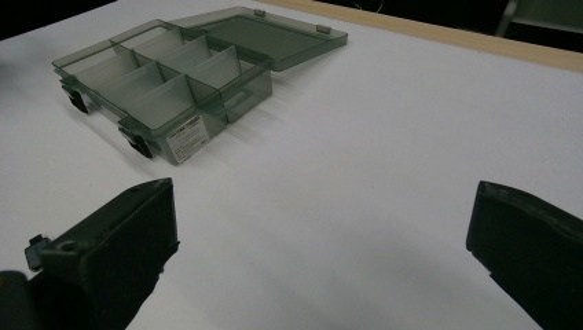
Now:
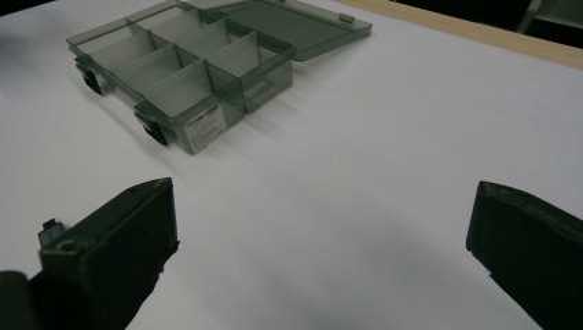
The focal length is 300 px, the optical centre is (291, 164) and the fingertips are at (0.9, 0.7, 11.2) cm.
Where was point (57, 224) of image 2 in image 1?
[43, 239]
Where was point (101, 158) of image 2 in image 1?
[87, 174]
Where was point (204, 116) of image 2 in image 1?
[185, 127]
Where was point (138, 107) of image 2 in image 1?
[121, 123]
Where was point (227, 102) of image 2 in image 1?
[208, 113]
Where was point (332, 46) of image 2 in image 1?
[309, 55]
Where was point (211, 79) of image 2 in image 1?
[192, 92]
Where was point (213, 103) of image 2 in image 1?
[194, 114]
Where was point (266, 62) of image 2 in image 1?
[244, 73]
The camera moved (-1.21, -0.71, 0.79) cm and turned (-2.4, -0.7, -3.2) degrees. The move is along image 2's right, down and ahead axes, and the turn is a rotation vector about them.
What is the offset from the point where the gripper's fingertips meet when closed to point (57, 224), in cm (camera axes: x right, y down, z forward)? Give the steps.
Match in image 1: (43, 239)
Lens distortion: small, but the parallax is too slight for a reliable depth
Depth by eye ≈ 20.4 cm
Right of the camera ≈ -16.1 cm
Down from the camera ≈ 4.1 cm
Offset = (right, down, depth) − fingertips = (-16.1, 4.1, 20.4) − (0.9, 0.7, 11.2) = (-17.0, 3.4, 9.2) cm
Would the fingertips close on that exact spot? no
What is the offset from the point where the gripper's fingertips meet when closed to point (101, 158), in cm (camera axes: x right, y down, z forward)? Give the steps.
Match in image 1: (87, 174)
Lens distortion: small
Corrected for the turn = (87, 174) rotated by (2.4, 0.7, 3.2) degrees = (92, 150)
Parallax in x = 92 − 101 = -9 px, too small to triangulate
Depth by eye ≈ 24.9 cm
Right of the camera = (x − centre x) × depth / focal length = (101 − 291) × 24.9 / 300 = -15.8 cm
Down from the camera = (y − centre y) × depth / focal length = (158 − 164) × 24.9 / 300 = -0.5 cm
Offset = (right, down, depth) − fingertips = (-15.8, -0.5, 24.9) − (0.9, 0.7, 11.2) = (-16.7, -1.2, 13.7) cm
Would the fingertips close on that exact spot? no
